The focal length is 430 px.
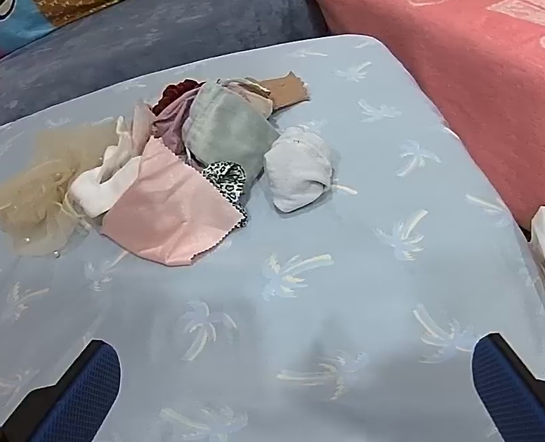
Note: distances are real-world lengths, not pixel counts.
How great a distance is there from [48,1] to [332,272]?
967 mm

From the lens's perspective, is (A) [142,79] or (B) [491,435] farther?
(A) [142,79]

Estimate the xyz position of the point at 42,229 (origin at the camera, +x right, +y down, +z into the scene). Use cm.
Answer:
(-23.7, 0.9, 39.9)

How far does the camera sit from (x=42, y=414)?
2.95 inches

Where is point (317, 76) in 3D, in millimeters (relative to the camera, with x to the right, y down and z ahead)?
(55, -179, 513)

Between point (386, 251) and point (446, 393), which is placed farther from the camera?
point (386, 251)

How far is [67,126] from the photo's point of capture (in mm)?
550

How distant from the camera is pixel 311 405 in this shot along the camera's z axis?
9.94 inches

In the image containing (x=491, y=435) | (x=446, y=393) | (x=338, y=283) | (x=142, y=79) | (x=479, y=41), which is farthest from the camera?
(x=142, y=79)

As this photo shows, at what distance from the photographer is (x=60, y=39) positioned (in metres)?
0.861

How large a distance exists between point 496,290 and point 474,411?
3.70 inches

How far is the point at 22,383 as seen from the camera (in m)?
0.292

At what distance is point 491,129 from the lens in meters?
0.506

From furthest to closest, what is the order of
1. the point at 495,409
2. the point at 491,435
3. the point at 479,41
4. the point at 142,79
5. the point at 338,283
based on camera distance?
the point at 142,79 > the point at 479,41 > the point at 338,283 > the point at 491,435 > the point at 495,409

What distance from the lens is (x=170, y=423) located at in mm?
257

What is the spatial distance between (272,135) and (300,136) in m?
0.064

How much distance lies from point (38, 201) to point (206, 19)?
0.541 metres

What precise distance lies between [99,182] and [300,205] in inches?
7.11

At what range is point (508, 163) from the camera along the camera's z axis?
0.500 meters

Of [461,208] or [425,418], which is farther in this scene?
[461,208]

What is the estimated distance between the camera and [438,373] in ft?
0.823

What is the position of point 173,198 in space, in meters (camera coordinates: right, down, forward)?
(-0.081, -0.018, 0.346)

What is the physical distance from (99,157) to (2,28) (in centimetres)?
69.7
